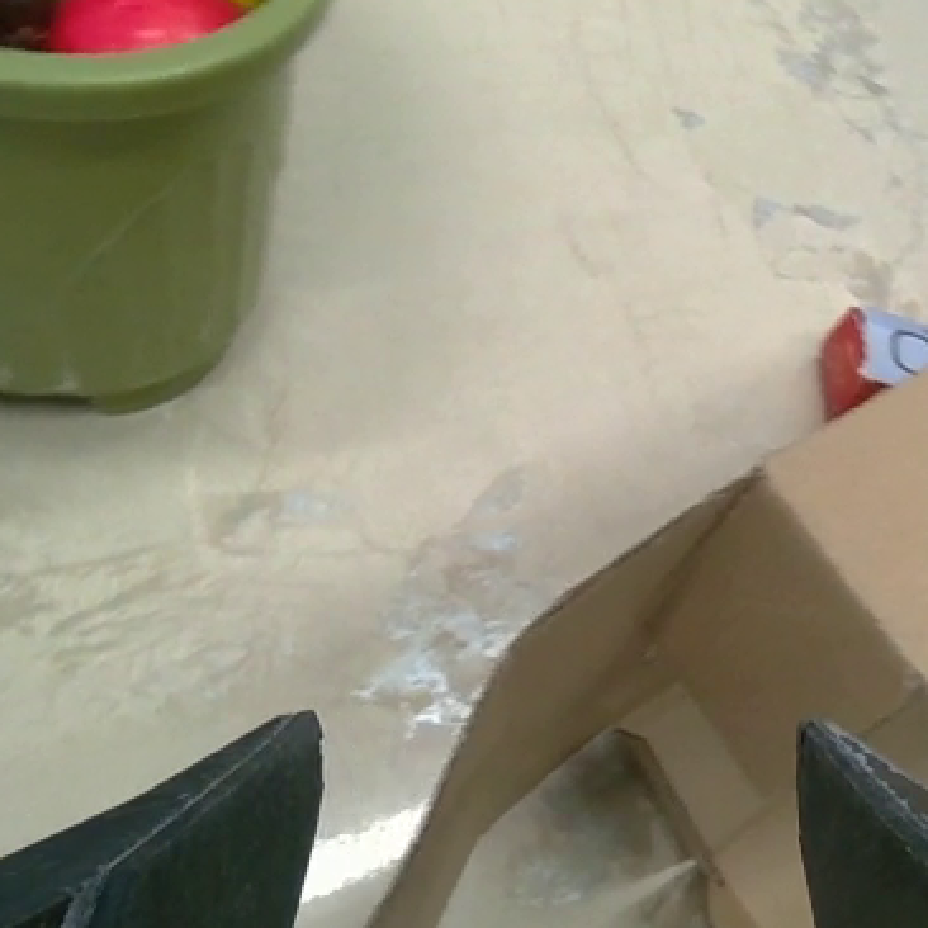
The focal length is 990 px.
Assume the green tub at x=31, y=226 stays where it is. Does the gripper need to move right to align with it? (Y/N) N
After a forward step of 0.085 m, would the gripper's fingertips sit short of the green tub at x=31, y=226? (Y/N) Y
